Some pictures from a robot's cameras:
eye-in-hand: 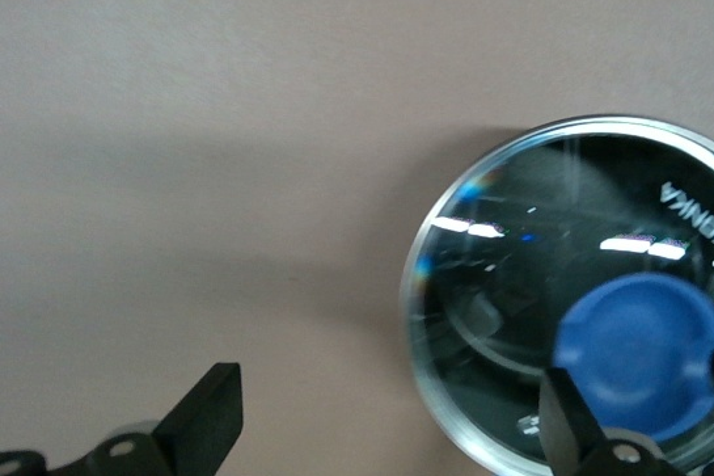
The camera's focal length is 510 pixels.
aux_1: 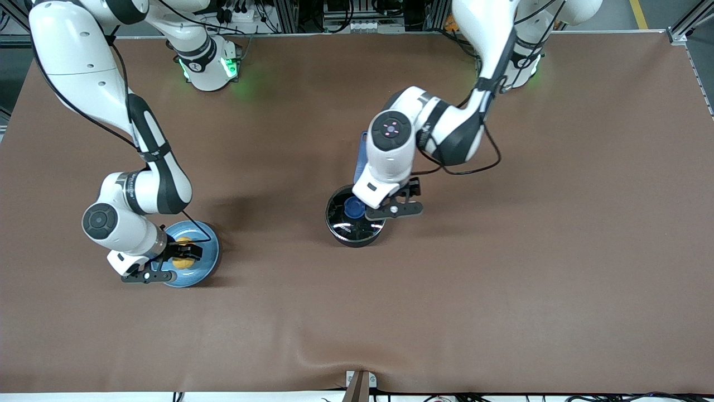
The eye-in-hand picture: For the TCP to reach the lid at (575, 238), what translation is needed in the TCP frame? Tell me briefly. About 7.8 centimeters to the right, 4.2 centimeters up and 6.4 centimeters forward.
